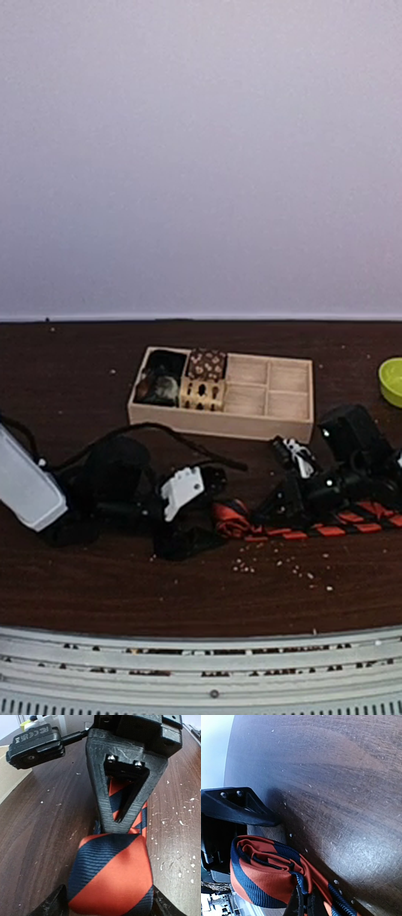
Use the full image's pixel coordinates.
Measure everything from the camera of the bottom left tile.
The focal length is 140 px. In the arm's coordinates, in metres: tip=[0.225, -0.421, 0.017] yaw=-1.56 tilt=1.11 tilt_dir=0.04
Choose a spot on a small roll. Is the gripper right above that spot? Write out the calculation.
Small roll: at (109, 878)
Where the gripper would land: (106, 892)
Error right in the image ≈ 0.003 m
Error up in the image ≈ 0.000 m
Image right, in the arm's axes = (cos(yaw), sin(yaw)) = (cos(-1.56), sin(-1.56)) = (0.011, -1.000)
Image up, in the arm's axes = (-sin(yaw), cos(yaw)) = (1.000, 0.011)
Move = error right × image right + error up × image up = 0.003 × (0.011, -1.000) + 0.000 × (1.000, 0.011) = (0.000, -0.003) m
Target = tip + move = (0.225, -0.421) + (0.000, -0.003) = (0.225, -0.424) m
Length of the move = √(0.000² + (-0.003)²) = 0.003 m
Lined up (within 0.02 m)? 0.003 < 0.02, so yes
